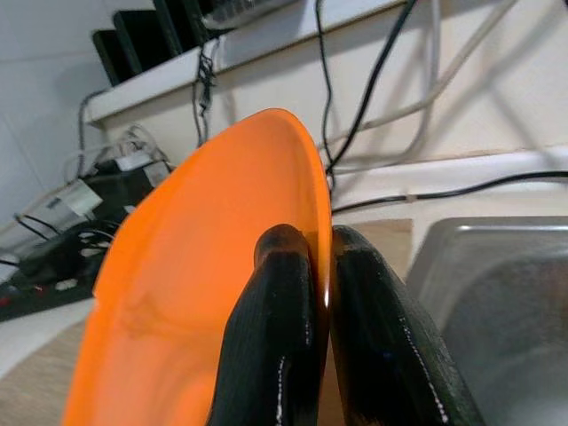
From the camera's point of view, is the surface at (477, 318) or the surface at (423, 41) farther away? Answer in a sentence.
Answer:
Of the surface at (423, 41) and the surface at (477, 318), the one sitting further away is the surface at (423, 41).
I'm trying to figure out if the surface at (12, 413) or the surface at (7, 330) is closer to the camera. Which? Answer in a sentence.
Answer:
Of the surface at (12, 413) and the surface at (7, 330), the lower depth value goes to the surface at (12, 413).
Next: the surface at (496, 189) or the surface at (562, 18), which is closer to the camera? Answer in a sentence.
Answer:
Weighing the surface at (496, 189) against the surface at (562, 18) for camera distance, the nearer is the surface at (562, 18).
